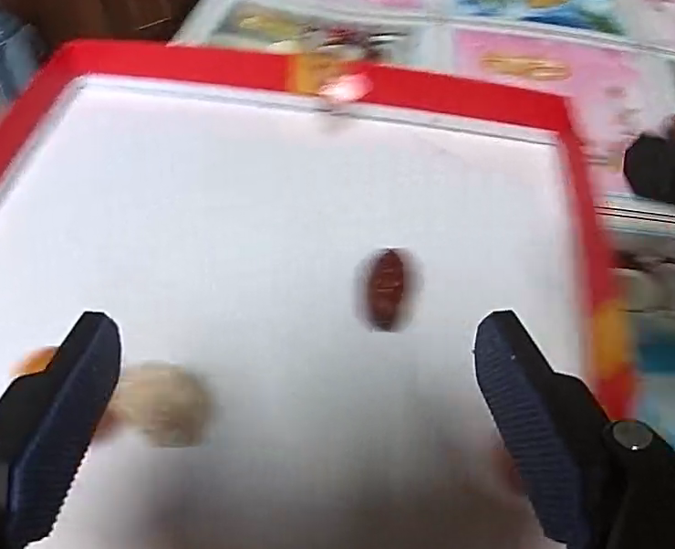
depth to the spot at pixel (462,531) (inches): 6
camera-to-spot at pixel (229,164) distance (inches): 10
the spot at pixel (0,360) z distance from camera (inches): 7
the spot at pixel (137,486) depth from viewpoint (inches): 6
